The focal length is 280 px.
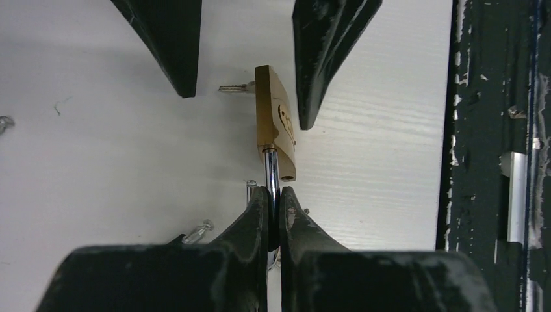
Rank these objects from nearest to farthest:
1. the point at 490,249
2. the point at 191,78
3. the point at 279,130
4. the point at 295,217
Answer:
1. the point at 295,217
2. the point at 279,130
3. the point at 191,78
4. the point at 490,249

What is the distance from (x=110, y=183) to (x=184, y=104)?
0.275 ft

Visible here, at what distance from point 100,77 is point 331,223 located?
0.706 feet

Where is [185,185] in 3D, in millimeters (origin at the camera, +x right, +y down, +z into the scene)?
(-73, 22, 216)

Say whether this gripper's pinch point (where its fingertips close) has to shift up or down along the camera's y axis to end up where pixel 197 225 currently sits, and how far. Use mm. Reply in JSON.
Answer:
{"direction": "down", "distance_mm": 34}

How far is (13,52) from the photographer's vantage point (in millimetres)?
223

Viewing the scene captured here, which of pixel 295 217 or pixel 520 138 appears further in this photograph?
pixel 520 138

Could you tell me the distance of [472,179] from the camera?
0.217m

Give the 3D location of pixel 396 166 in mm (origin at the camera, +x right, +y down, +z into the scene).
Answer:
(91, 8, 218)

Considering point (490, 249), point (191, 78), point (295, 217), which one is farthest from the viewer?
point (490, 249)

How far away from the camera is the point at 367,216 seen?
0.707 feet

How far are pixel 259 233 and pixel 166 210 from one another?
153 mm

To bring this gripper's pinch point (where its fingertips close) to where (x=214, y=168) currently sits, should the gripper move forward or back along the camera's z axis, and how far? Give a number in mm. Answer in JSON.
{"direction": "forward", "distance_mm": 68}

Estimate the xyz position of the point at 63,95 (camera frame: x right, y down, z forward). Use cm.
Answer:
(-17.2, -4.9, 22.0)

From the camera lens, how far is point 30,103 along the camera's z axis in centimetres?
22.0

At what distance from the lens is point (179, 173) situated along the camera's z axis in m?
0.217

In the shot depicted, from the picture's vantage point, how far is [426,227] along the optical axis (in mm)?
215

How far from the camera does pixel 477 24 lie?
8.88 inches

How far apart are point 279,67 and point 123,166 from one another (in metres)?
0.144

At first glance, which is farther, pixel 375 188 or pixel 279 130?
pixel 375 188

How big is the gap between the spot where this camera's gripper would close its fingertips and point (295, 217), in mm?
50

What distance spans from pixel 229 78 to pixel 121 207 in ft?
0.428

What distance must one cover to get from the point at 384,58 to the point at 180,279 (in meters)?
0.234

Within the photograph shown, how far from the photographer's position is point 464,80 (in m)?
0.223

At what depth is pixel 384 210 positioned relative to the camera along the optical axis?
21.6 centimetres

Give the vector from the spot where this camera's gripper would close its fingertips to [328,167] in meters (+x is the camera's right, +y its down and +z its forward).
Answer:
(0.039, -0.011, 0.069)
